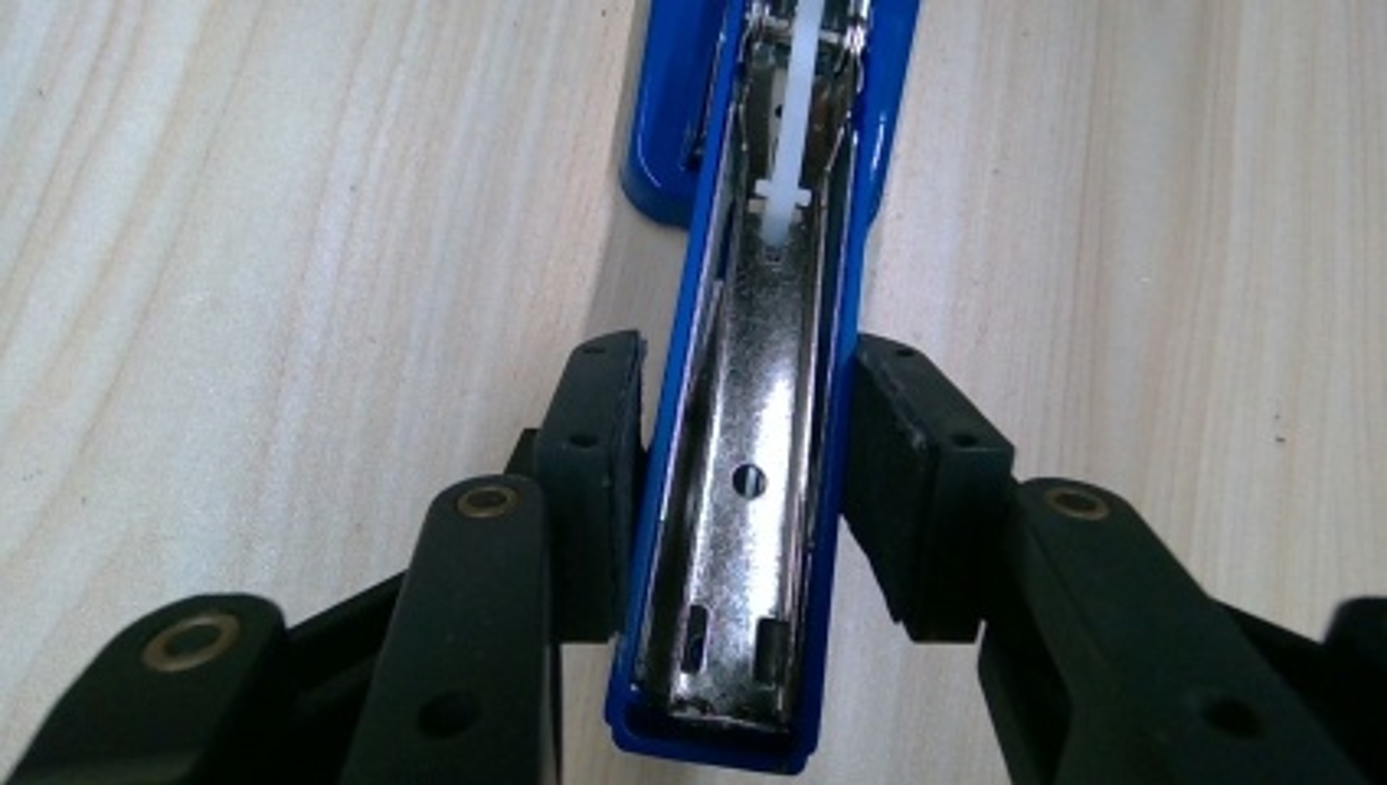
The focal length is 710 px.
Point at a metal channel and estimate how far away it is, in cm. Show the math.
Position in the image: (724, 606)
Opposite edges: (699, 353), (826, 367)
Span in pixels = √((826 - 699)² + (367 - 353)²) = 128 px
Physical span ≈ 1.6 cm
Depth = focal length × physical span / span in pixels = 710 × 1.6 / 128 = 8.9 cm
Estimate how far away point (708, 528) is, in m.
0.086
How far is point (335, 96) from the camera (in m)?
0.132
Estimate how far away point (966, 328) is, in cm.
14.2
